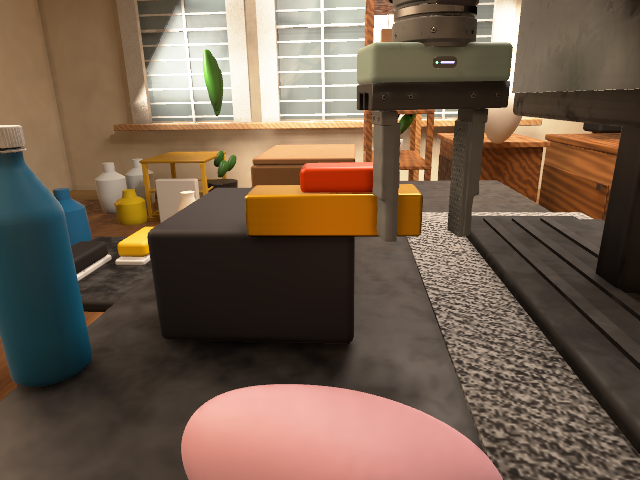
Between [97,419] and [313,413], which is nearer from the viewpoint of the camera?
[313,413]

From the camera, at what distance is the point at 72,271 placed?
0.392 m

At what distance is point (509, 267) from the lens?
584mm

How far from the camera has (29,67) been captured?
418.7cm

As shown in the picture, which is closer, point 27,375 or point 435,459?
point 435,459

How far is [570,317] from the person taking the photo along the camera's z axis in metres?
0.450

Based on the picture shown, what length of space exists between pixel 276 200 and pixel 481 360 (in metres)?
0.236

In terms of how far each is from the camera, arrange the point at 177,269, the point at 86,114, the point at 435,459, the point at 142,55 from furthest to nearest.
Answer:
the point at 86,114, the point at 142,55, the point at 177,269, the point at 435,459

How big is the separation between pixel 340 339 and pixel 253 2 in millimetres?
4413

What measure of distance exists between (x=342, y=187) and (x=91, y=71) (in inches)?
194.34

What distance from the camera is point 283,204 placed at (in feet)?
1.308

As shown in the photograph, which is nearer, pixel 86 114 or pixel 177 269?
pixel 177 269

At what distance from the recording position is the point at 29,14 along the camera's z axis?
4.183 metres

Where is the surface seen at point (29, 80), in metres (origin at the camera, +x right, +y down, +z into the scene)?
(-2.733, -1.501, 4.188)

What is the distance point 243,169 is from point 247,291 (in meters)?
4.331

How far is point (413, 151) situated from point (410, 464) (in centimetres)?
373.3

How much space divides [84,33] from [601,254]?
505.8 cm

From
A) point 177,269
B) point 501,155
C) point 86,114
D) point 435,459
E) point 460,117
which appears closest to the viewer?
point 435,459

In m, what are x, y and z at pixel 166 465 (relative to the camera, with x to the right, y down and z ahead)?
(-0.104, 0.154, 0.303)

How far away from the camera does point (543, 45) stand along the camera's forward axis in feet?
2.148

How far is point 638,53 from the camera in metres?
0.434

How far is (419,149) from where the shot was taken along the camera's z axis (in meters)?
4.133

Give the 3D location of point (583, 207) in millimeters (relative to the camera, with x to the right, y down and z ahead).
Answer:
(1351, -167, 2282)
